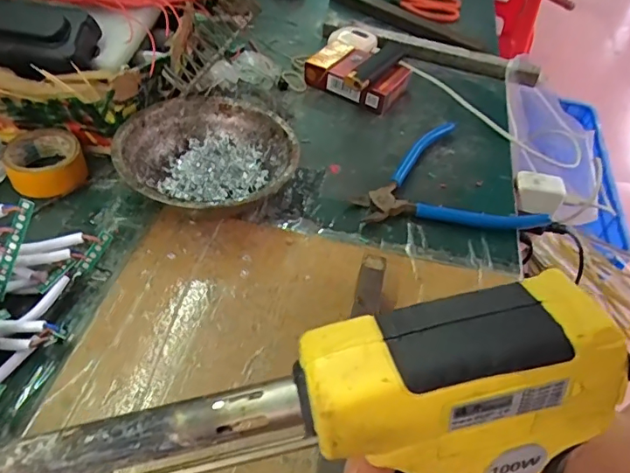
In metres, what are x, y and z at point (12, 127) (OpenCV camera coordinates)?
(-0.239, -0.086, 0.402)

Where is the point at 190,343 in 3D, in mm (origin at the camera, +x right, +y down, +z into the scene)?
(-73, 62, 296)

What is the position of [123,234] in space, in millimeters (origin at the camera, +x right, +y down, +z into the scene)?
(-133, -1, 355)

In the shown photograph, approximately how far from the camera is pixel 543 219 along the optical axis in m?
0.39

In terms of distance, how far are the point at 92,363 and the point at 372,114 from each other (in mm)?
325

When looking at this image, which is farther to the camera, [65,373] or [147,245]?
[147,245]

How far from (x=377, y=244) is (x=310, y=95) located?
7.68 inches

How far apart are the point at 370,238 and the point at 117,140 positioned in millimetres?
192

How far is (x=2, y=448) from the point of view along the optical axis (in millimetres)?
125

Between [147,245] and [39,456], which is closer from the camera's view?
[39,456]

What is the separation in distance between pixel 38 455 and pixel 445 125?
419 mm

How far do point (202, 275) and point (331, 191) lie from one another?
0.12 metres

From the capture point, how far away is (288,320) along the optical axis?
312 mm

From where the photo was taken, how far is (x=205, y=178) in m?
0.39

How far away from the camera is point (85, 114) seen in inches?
15.04

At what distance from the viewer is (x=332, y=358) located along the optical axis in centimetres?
12.7

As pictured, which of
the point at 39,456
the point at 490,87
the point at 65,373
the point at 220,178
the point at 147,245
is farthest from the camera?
the point at 490,87

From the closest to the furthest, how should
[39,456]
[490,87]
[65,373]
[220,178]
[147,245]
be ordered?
[39,456], [65,373], [147,245], [220,178], [490,87]

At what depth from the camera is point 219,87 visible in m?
0.46

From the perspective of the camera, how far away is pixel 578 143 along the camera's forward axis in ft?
1.95

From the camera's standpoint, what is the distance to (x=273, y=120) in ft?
1.31

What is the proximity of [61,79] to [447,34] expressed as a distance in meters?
0.41

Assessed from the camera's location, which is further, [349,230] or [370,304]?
[349,230]
